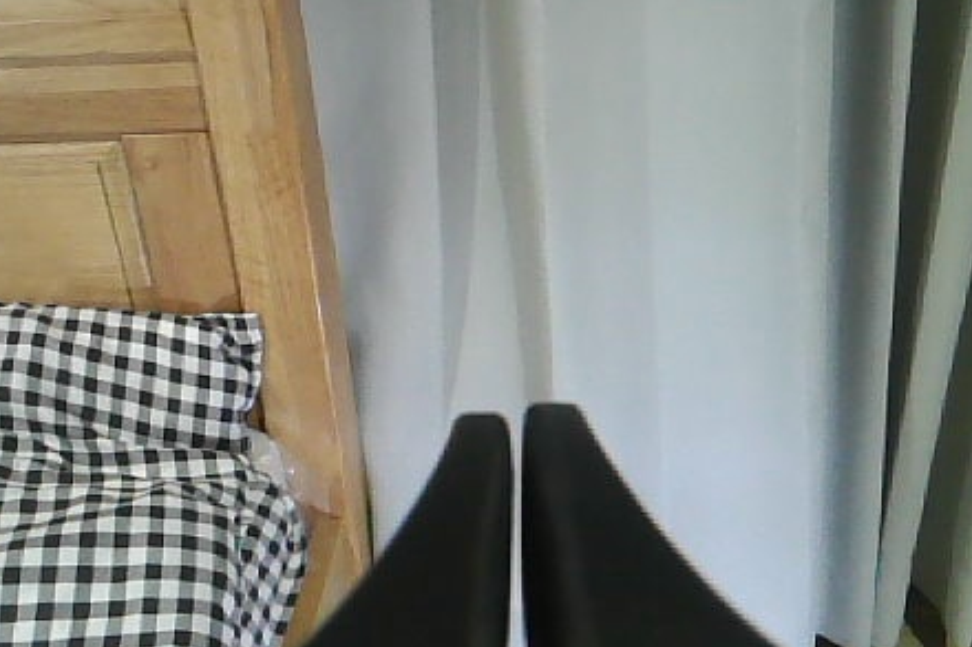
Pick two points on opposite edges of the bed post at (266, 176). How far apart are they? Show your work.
Real span ≈ 7.4 cm
Edges: (221, 183), (321, 168)
Span in pixels = √((321 - 221)² + (183 - 168)²) = 101 px
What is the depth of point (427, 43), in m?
0.884
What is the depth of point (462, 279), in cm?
93.9
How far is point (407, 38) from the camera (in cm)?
88.2
